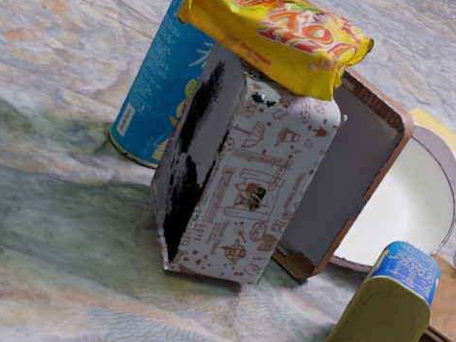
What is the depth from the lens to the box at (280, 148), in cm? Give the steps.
Edges: (348, 68), (243, 283)
Physical size across the line of sight ≈ 19.7 cm
Size in pixels = √((348 − 243)² + (283 − 68)²) = 239 px
Focal length ≈ 880 px
Distance from the camera = focal length × physical size / size in pixels = 880 × 19.7 / 239 = 72.5 cm
